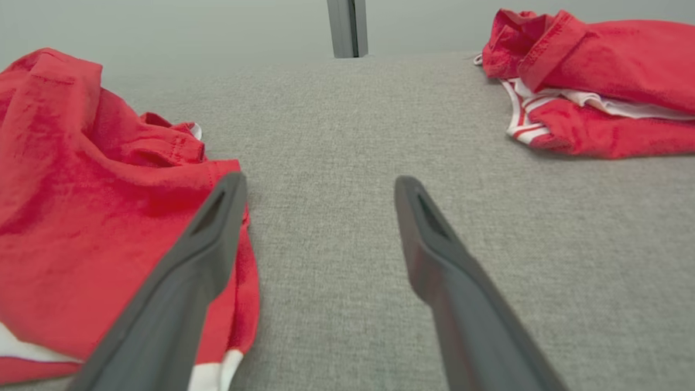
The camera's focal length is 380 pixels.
Input: Which one's further back, the spot at pixel <378, 183> or the spot at pixel <381, 245>? Answer in JSON.
Output: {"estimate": "spot at pixel <378, 183>"}
Input: How far into the scene is the spot at pixel <67, 38>, counting from the camera? Measure in inches. Answer in JSON.
Output: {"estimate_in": 28.6}
Input: What's the 3D distance the spot at pixel <552, 29> to the spot at pixel <378, 183>? Measure in inches. Answer in JSON.
Output: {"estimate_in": 5.6}
Input: camera to the spot at pixel <552, 29> distance pls
Measure in inches. Answer in JSON.
Output: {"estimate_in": 9.0}
